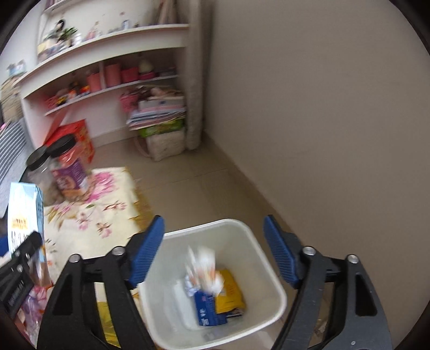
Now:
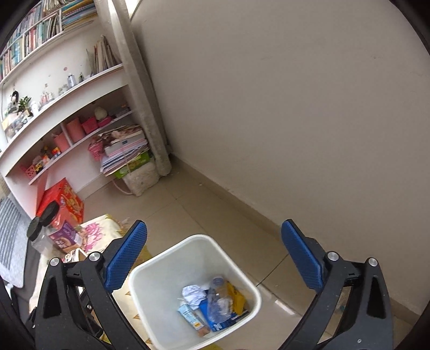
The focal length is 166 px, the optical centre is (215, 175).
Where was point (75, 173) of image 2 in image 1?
[98, 118]
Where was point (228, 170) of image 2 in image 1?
[266, 165]
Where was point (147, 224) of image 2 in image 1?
[159, 192]
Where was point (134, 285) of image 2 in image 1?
hidden
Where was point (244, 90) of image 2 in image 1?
[318, 95]
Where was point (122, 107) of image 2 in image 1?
[171, 68]
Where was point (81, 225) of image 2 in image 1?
[92, 171]
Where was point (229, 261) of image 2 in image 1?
[262, 257]
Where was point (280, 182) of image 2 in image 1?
[318, 194]
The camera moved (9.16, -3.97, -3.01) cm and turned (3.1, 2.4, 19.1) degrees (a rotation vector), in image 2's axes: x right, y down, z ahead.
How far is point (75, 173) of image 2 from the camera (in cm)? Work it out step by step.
Match in image 1: (98, 118)
Lens distortion: too large to triangulate
Depth by eye ~ 95.6 cm
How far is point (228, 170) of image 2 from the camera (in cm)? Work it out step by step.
Match in image 1: (266, 165)
Lens distortion: small
With the camera's turn undone = (266, 165) rotated by (-3.1, -2.4, -19.1) degrees = (254, 159)
Disparity in x = 254 - 228 = 26 px
Pixels from centre = 254 - 215 = 39 px
Depth = (focal length * move right - pixels from centre * move ahead) / disparity = (166 * 9.16 - 39 * (-3.01)) / 26 = (1520.56 - (-117.39)) / 26 = 1637.95 / 26 = 63.0 cm
